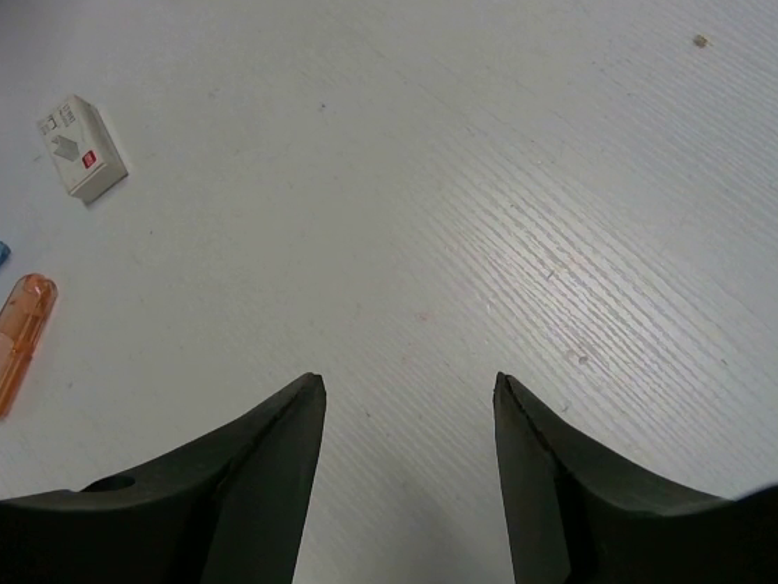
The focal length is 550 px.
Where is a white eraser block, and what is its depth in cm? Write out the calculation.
Position in the image: (88, 162)
Edge pixels: (60, 106), (103, 192)
Apparent size = √((103 − 60)² + (192 − 106)²) = 96 px
Real size ≈ 5.7 cm
Depth = focal length × real size ÷ apparent size = 550 × 5.7 ÷ 96 = 32.7 cm
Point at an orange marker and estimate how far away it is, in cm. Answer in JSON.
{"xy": [14, 336], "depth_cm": 30.4}
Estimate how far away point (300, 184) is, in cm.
28.8
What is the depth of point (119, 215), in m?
0.31
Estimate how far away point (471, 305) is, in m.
0.26
